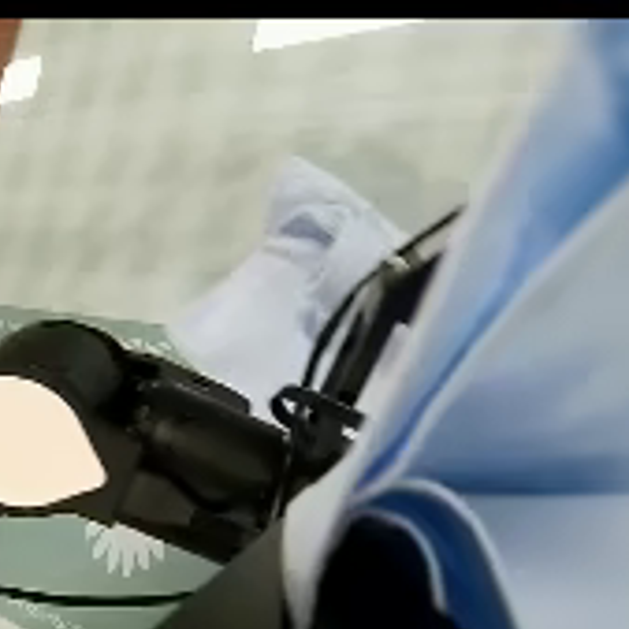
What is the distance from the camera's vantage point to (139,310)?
686mm

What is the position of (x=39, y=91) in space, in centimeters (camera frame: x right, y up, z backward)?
(-28.0, 22.6, -88.1)

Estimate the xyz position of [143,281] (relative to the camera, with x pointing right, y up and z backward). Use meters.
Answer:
(-0.139, 0.027, -0.694)

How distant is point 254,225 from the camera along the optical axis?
0.633 meters

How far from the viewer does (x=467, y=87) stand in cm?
55.2

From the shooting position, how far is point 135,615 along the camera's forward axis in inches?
23.46

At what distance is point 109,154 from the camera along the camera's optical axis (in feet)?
2.538

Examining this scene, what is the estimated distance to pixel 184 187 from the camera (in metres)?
0.697

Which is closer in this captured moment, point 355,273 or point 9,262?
point 355,273

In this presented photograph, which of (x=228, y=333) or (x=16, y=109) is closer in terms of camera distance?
(x=228, y=333)

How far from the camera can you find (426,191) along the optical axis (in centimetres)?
54.7

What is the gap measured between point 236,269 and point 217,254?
0.107 feet

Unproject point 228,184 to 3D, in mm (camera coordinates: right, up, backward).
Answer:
(-66, 100, -664)

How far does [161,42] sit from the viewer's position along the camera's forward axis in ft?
2.533

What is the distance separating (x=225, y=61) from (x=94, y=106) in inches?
6.57

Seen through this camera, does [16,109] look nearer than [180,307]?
No

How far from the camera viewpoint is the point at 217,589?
147 millimetres

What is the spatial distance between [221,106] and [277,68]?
0.058m

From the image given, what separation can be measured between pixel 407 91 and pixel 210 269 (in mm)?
193

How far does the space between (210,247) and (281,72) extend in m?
0.143
